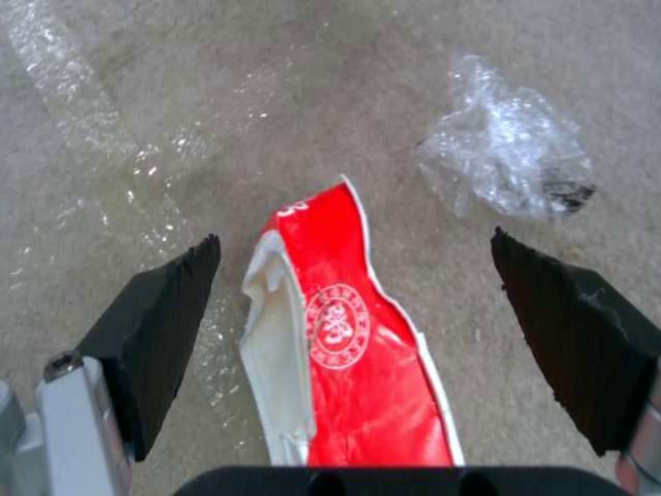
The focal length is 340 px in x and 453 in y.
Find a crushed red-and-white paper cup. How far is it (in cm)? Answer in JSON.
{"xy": [341, 369], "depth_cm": 18.6}
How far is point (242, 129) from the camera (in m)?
0.285
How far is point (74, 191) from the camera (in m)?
0.250
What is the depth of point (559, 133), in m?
0.233
